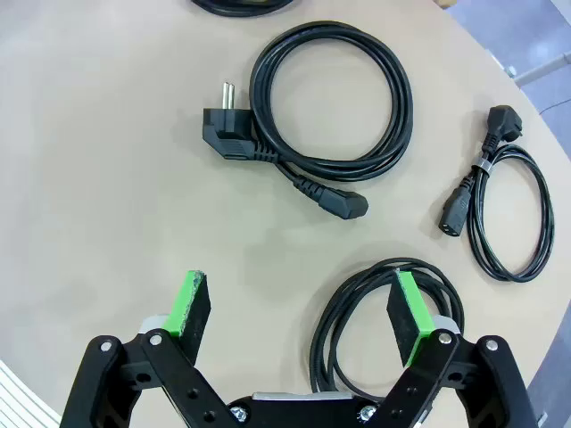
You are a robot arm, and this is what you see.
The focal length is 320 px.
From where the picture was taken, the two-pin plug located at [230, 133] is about 8.7 inches away.
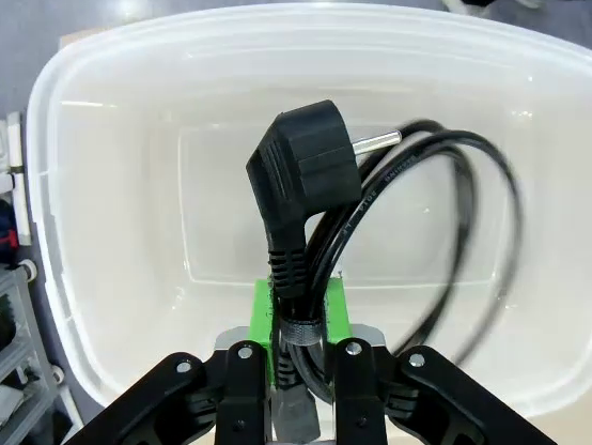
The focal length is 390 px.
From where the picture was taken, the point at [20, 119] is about 45.6 inches away.
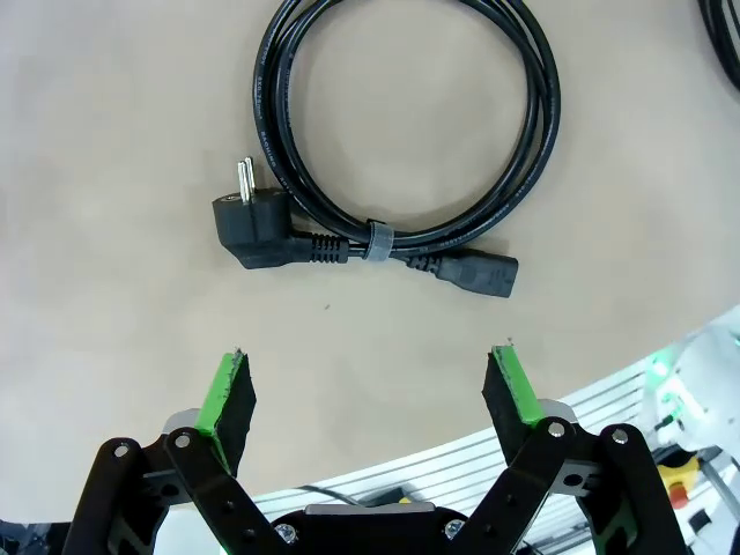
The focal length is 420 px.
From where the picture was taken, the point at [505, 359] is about 5.1 inches away.
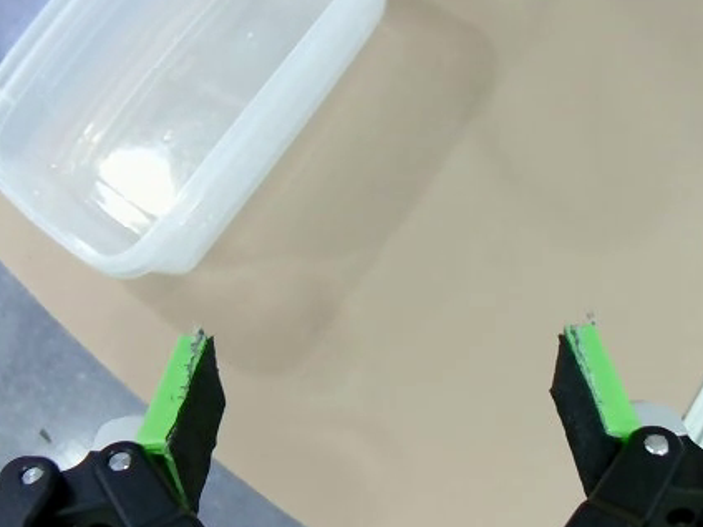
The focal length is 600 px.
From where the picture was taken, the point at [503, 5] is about 19.0 inches away.
